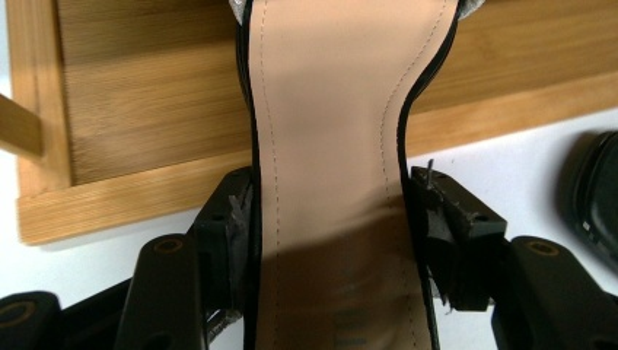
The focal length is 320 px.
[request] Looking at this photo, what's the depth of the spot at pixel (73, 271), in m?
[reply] 0.134 m
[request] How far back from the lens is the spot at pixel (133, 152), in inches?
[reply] 5.6 in
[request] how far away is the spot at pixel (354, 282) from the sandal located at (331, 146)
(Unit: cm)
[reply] 3.8 cm
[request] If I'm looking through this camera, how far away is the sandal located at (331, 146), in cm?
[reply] 9.2 cm
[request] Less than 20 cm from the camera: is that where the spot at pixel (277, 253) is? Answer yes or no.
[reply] yes
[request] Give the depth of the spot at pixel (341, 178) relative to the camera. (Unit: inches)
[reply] 3.6 in
